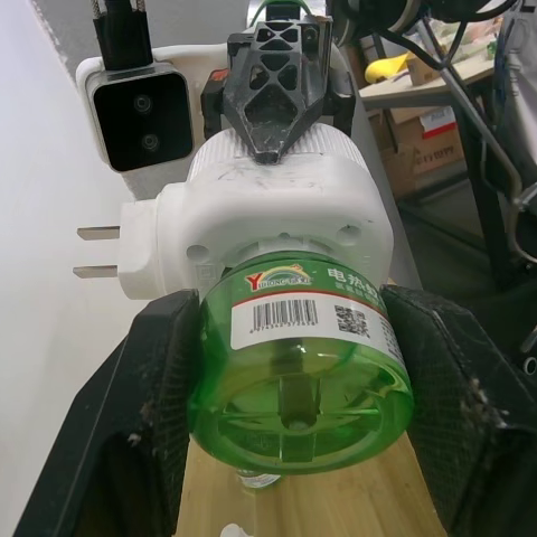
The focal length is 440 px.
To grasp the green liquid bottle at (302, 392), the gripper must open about 0.03 meters.
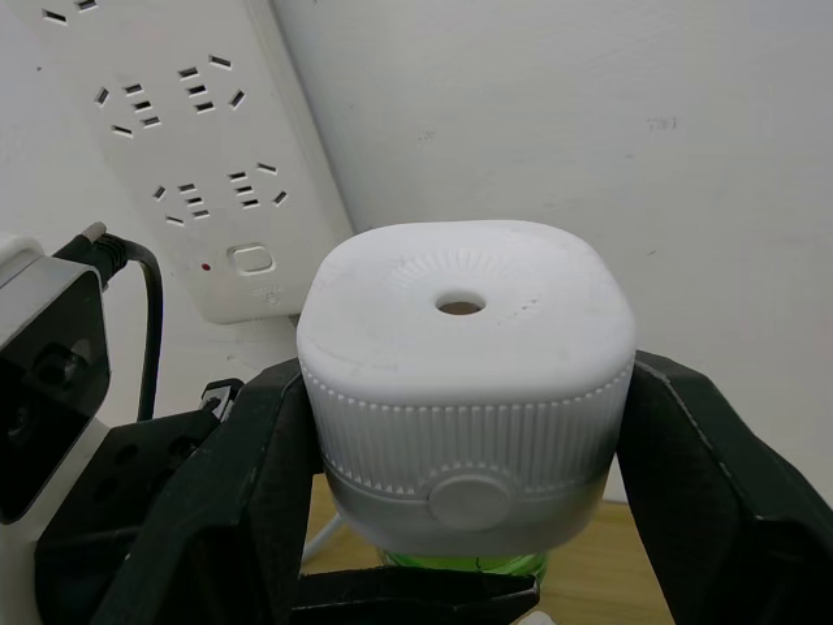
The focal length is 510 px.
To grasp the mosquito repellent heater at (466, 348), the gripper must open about 0.05 meters.
